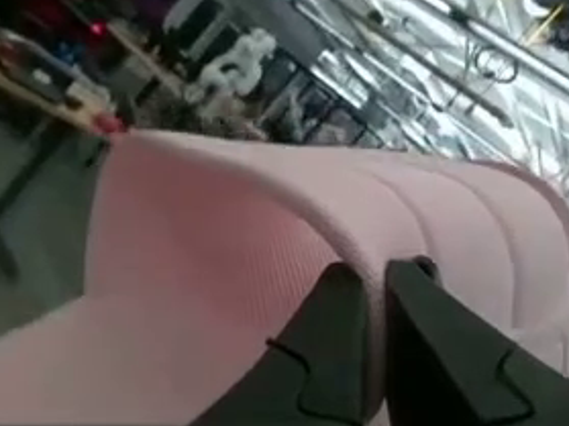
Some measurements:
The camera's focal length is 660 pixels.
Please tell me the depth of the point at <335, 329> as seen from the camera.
Estimated at 8.0cm.
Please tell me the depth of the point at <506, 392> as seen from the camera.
Estimated at 6.4cm.
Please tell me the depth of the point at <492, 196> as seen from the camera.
Estimated at 15.1cm.
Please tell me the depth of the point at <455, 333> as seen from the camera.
Estimated at 7.8cm.
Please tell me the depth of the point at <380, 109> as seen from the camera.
Estimated at 488.8cm.
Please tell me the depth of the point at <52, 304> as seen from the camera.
Estimated at 301.0cm.
